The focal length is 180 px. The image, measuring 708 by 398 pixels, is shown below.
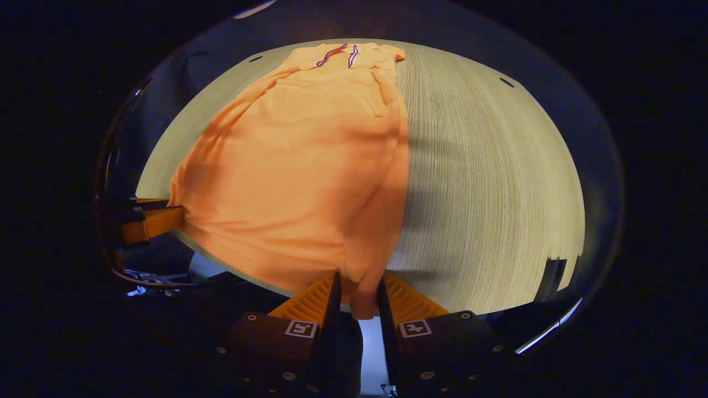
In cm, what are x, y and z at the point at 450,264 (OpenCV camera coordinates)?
(8.6, 6.2, 13.5)

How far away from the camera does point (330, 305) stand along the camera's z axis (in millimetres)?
94

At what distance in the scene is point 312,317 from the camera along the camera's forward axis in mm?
80

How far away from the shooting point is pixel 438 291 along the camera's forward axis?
0.424 feet

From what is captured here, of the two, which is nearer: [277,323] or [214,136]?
[277,323]

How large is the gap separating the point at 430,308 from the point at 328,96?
263mm

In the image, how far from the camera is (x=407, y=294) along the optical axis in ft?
0.338

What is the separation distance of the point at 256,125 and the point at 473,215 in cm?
26.9

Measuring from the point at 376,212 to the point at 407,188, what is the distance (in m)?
0.039

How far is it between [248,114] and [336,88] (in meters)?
0.128

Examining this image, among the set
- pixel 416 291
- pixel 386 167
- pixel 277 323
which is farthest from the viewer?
pixel 386 167

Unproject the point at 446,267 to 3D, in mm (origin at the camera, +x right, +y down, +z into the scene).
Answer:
(81, 65, 134)

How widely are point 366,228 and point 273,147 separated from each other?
135 mm

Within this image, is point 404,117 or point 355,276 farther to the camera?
point 404,117

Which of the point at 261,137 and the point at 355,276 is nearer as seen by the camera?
the point at 355,276

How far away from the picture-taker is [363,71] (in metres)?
0.209

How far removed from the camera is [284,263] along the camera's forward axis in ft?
0.471

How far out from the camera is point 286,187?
0.158 metres

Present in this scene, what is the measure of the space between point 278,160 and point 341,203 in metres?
0.084

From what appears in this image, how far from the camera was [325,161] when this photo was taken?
0.535ft

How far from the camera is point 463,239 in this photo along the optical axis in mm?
139

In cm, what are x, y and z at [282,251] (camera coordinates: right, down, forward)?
(-6.5, 4.9, 14.5)

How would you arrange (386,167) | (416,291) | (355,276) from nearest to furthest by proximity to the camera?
(416,291)
(355,276)
(386,167)
